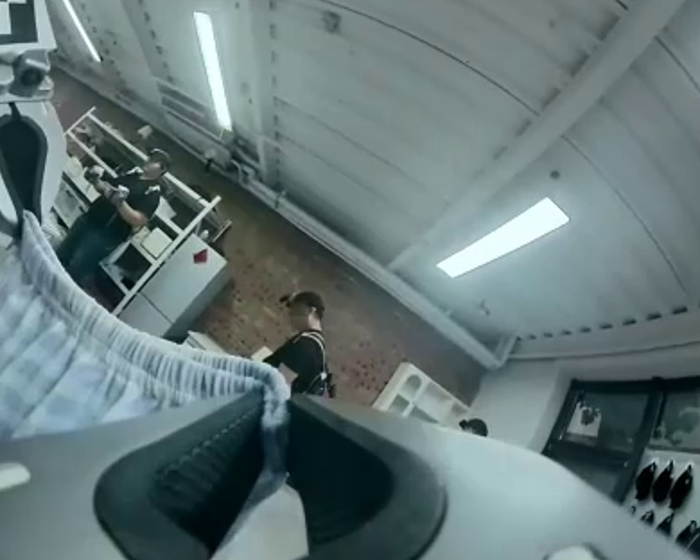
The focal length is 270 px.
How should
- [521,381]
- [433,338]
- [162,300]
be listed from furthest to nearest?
1. [433,338]
2. [521,381]
3. [162,300]

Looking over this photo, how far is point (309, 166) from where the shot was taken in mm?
2729

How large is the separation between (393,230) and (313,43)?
1.905 meters

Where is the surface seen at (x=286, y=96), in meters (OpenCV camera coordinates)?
(-0.491, -1.613, 2.020)

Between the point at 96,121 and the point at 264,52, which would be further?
the point at 96,121

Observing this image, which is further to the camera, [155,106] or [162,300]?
[155,106]

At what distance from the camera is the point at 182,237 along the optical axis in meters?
2.333

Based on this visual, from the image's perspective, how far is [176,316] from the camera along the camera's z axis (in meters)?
2.206

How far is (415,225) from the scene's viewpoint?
2.638 metres

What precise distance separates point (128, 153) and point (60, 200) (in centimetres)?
110.1

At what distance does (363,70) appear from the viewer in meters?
1.523

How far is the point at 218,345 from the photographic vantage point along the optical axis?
273.9 cm

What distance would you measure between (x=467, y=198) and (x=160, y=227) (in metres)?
2.925

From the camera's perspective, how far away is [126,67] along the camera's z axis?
2490mm

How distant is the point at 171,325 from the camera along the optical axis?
2.178 metres

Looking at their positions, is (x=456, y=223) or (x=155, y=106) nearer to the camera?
(x=456, y=223)

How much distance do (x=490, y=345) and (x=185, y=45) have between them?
488.0 centimetres

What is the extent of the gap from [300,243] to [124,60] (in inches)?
155.42

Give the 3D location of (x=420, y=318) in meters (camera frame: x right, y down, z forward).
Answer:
(0.880, 0.475, 3.408)

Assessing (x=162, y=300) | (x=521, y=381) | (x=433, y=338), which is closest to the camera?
(x=162, y=300)

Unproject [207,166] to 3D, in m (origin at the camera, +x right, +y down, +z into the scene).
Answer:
(-1.734, -1.439, 2.874)

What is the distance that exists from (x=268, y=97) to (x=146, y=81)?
2624 mm

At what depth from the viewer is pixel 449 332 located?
3218 millimetres
